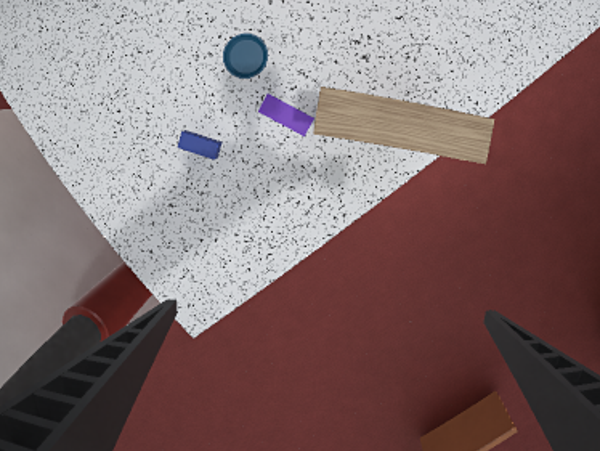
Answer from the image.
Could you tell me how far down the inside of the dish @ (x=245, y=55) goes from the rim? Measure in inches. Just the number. 0.3
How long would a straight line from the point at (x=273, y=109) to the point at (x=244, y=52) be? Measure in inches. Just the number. 3.3
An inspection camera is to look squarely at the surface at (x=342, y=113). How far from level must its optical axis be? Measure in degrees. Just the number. 90
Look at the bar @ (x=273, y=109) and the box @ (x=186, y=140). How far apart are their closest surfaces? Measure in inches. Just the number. 2.4
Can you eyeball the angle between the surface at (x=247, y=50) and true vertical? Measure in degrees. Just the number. 89
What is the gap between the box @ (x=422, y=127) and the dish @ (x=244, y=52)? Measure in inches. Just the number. 3.1
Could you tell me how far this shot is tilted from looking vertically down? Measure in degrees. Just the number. 17
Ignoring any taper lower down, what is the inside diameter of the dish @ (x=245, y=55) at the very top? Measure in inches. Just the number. 2.1
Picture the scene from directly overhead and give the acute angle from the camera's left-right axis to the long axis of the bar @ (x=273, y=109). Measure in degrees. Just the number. 28
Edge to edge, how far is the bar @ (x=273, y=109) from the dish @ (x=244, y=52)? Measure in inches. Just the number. 1.0
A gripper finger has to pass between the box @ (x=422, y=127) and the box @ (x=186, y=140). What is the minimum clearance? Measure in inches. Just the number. 5.1
